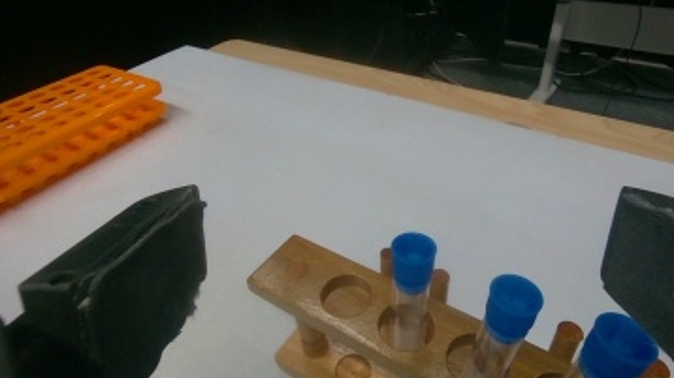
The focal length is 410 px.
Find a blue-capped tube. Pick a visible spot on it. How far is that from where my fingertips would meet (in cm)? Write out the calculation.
Where the fingertips would meet: pixel (393, 201), depth ≈ 11.2 cm
Blue-capped tube: pixel (514, 301), depth ≈ 12.8 cm
Forward = object depth − fingertip depth = 12.8 − 11.2 = 1.6 cm
Right of the fingertips ≈ 3.9 cm
Down from the fingertips ≈ 3.2 cm
Straight-line distance = √(forward² + right² + down²) = √(1.6² + 3.9² + 3.2²) = 5.3 cm
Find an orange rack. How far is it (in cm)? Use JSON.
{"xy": [38, 136], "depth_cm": 38.9}
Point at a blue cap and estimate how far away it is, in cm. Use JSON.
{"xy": [620, 350], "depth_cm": 11.3}
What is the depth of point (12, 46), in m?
0.975
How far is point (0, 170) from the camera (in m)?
0.355
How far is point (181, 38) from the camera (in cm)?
141.9
